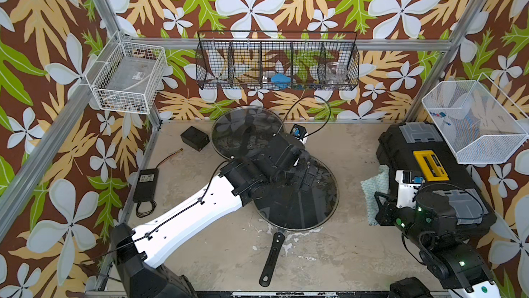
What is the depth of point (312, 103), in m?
1.192
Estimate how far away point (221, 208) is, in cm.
45.5
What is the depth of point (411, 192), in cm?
62.1
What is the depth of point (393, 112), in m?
1.237
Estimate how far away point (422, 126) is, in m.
0.976
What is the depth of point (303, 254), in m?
0.857
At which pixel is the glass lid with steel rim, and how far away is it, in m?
(283, 204), 0.777 m
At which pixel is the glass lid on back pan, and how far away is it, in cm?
(241, 134), 95.4 cm
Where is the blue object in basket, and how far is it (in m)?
(280, 79), 0.959 m
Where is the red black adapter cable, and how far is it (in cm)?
(139, 215), 92.7 cm
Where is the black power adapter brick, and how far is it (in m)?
(145, 190), 0.985 m
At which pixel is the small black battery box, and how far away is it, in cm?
(194, 137), 113.1 cm
